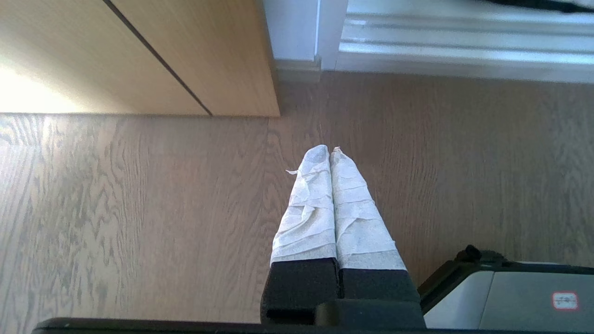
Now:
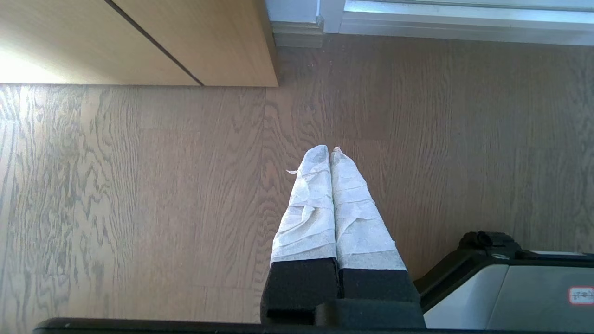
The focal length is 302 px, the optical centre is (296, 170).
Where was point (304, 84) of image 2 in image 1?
[303, 114]
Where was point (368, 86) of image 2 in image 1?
[362, 116]
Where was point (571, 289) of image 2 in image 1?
[555, 295]
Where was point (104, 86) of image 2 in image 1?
[120, 115]
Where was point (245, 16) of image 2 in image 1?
[254, 52]
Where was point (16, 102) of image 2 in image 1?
[40, 129]
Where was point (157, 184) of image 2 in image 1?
[164, 206]
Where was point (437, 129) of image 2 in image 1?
[427, 154]
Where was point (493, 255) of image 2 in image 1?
[481, 265]
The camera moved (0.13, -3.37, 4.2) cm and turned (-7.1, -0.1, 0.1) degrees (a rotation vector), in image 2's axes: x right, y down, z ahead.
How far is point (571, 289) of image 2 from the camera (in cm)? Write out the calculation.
Match in image 1: (555, 295)
Lens distortion: small
Without the rotation = (555, 295) rotated by (7.1, 0.1, -0.1) degrees = (545, 253)
Shift in y = 253 − 289 = -36 px
Pixels from centre = 253 − 170 = 83 px
Depth = (focal length × move down − pixels from centre × move ahead) / shift = (302 × (-3.37) − 83 × 4.2) / (-36) = (-1017.74 − 348.6) / (-36) = -1366.34 / (-36) = 38.0 cm
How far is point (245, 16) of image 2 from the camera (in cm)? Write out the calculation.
Match in image 1: (254, 52)
Lens distortion: small
Without the rotation = (254, 52) rotated by (7.1, 0.1, -0.1) degrees = (252, 7)
Shift in y = 7 − 16 = -9 px, too small to triangulate
Depth by eye ≈ 35.3 cm
